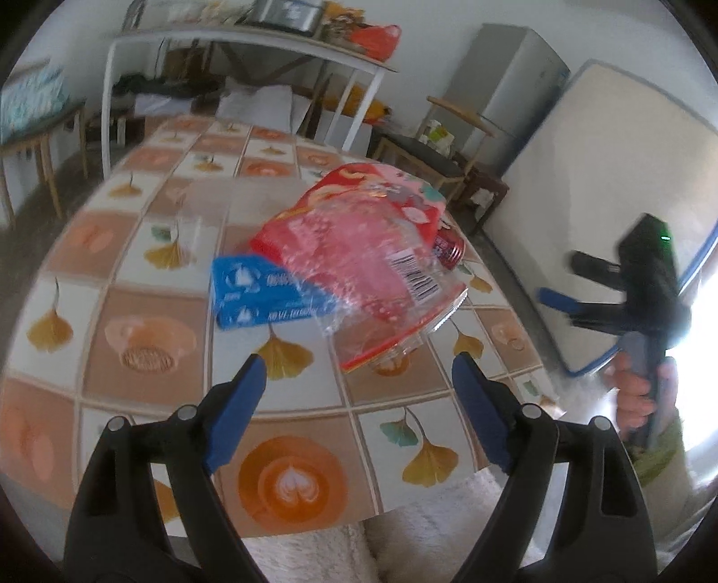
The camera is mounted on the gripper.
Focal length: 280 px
[request] From this vantage point, how far off is the spot at (x=266, y=413)? Reply in plain English.
[reply] I'd say 15.9 cm.
[request] From this vantage point, how far off is the spot at (x=457, y=479)? Reply in plain English.
[reply] I'd say 16.7 cm.
[request] From this vantage point, how far off is the spot at (x=296, y=491)? Reply in plain English.
[reply] I'd say 12.9 cm.
[request] From this vantage point, how far off is the spot at (x=357, y=298)? Reply in plain English.
[reply] I'd say 20.0 cm.
[request] From this vantage point, how far off is the spot at (x=211, y=330)? Reply in plain English.
[reply] I'd say 18.3 cm.
[request] From this vantage point, how far off is the spot at (x=440, y=483)? Reply in plain English.
[reply] I'd say 16.1 cm.
[request] Would the spot at (x=179, y=165) be more than 60 cm from the camera in this shot? Answer yes or no.
[reply] No.
